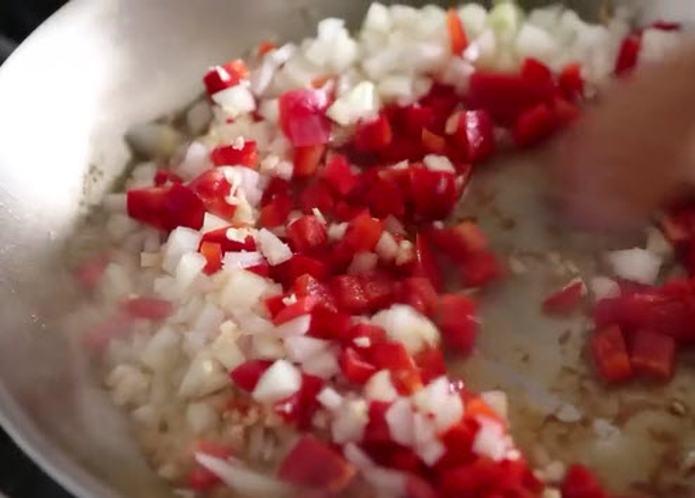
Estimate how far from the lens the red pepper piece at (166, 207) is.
Estimated at 0.335 m.
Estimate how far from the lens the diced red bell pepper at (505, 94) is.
Estimated at 0.355 m.
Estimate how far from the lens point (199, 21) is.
Estimated at 0.359 m.
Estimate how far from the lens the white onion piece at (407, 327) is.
Estimated at 0.312 m.
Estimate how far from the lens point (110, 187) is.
Estimated at 0.347 m.
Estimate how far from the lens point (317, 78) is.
Estimated at 0.362 m.
